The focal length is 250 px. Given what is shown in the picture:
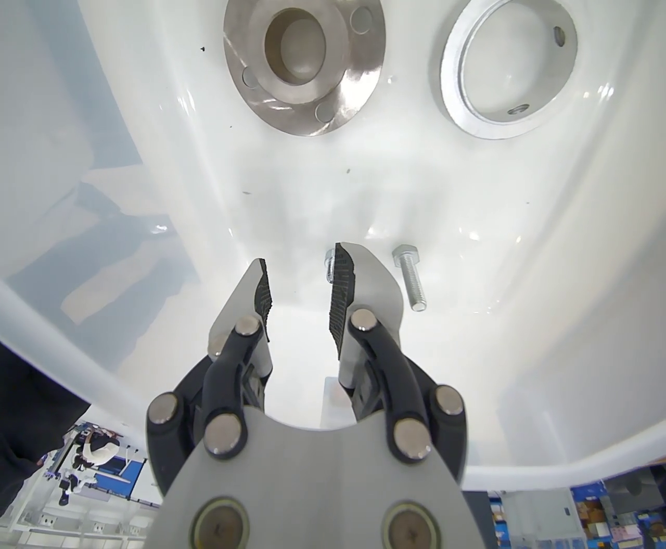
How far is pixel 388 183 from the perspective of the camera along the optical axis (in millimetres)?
118

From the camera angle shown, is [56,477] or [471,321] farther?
[56,477]

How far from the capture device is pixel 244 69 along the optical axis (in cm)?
8.6

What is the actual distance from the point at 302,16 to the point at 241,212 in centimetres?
9.1

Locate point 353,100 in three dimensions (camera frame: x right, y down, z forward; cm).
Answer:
(1.3, -6.2, 9.0)

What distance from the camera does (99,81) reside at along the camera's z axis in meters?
0.100

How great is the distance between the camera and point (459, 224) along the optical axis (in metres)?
0.129

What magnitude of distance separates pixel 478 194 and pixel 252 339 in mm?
121

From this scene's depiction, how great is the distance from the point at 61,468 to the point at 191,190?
6.572 meters

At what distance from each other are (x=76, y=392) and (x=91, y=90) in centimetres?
12.4

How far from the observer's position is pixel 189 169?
0.409 feet

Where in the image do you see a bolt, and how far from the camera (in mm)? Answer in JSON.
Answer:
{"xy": [409, 278], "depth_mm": 128}

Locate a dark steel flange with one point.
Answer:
[306,103]

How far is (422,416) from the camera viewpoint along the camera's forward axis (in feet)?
0.202

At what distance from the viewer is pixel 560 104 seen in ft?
0.261

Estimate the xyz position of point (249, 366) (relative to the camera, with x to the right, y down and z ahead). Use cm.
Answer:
(-2.2, 3.1, 7.7)

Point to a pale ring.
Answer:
[450,72]

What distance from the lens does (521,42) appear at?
77 mm

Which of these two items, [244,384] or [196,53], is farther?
[196,53]

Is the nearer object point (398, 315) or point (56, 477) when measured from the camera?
point (398, 315)
